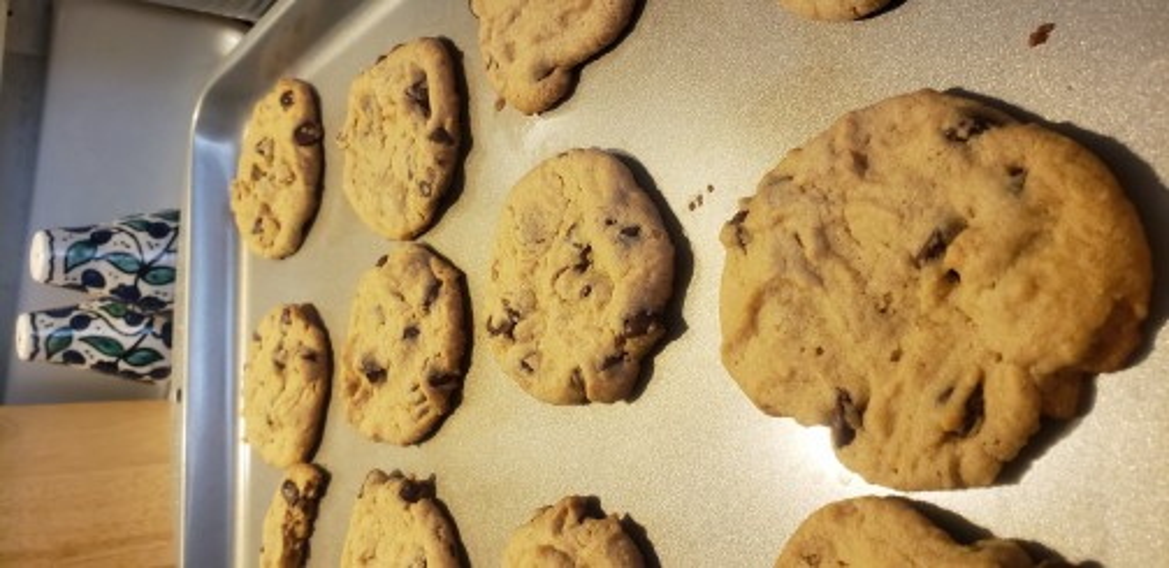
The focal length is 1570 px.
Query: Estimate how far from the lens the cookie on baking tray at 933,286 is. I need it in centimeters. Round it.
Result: around 27 centimeters
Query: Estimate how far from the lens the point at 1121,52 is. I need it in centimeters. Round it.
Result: around 27 centimeters
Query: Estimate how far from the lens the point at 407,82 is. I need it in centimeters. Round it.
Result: around 36 centimeters
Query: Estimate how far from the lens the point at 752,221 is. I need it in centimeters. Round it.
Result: around 30 centimeters
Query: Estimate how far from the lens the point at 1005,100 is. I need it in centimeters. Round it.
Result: around 28 centimeters
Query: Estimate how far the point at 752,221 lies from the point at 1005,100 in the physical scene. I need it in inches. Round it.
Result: around 2 inches
